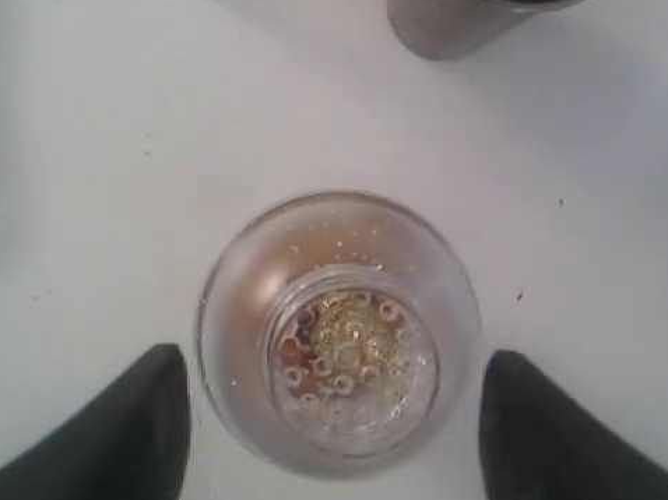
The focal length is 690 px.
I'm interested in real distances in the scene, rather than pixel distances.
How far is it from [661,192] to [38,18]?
34.7cm

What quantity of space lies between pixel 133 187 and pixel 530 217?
21.3 cm

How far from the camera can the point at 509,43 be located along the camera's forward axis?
1.248 ft

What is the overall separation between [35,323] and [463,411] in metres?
0.23

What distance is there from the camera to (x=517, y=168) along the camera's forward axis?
380mm

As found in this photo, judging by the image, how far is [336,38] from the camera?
1.213 ft

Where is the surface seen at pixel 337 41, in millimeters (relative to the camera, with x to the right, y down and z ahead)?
(2, -113, 370)

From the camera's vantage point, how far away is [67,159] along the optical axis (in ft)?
1.16

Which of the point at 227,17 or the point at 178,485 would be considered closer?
the point at 178,485

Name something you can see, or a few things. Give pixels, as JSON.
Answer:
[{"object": "measuring cup", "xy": [338, 334]}]

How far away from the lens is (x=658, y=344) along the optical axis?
1.267 feet

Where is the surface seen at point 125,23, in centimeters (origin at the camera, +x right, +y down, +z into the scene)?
(-10.9, -11.8, 35.7)

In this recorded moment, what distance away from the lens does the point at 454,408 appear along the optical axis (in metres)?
0.37

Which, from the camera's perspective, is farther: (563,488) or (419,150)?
(419,150)

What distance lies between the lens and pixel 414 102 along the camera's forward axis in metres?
0.37

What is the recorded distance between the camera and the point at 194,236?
358mm

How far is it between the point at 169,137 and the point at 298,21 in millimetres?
93
